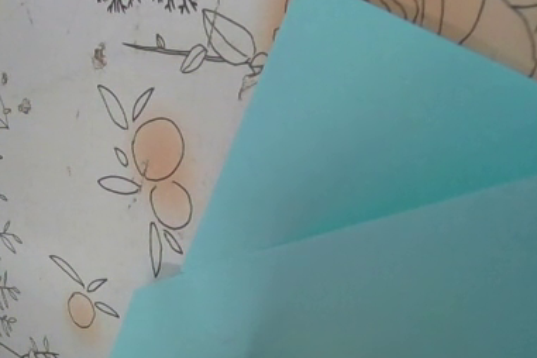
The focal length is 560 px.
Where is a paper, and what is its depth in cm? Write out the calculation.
Location: (375, 120)
Edges: (365, 3), (420, 204)
Size in pixels = √((420 − 365)² + (204 − 3)²) = 208 px
True size ≈ 2.7 cm
Depth = focal length × true size ÷ size in pixels = 560 × 2.7 ÷ 208 = 7.3 cm
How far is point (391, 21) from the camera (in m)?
0.071
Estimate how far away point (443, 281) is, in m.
0.068
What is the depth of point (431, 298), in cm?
6.9
